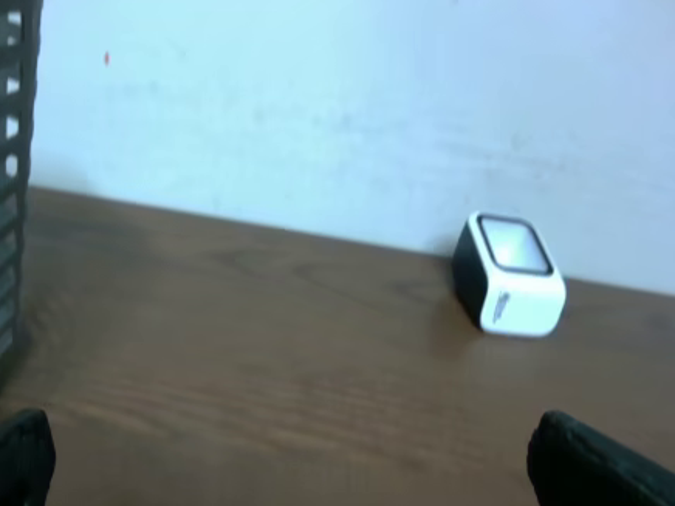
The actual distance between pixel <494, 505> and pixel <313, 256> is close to 33 centimeters.
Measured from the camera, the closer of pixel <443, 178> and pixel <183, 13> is pixel <183, 13>.
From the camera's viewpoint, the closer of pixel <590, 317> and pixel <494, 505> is pixel <494, 505>.
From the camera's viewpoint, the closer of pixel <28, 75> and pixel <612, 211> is pixel <28, 75>.
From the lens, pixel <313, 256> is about 59 centimeters away.
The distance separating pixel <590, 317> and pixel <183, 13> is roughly 57 centimeters.
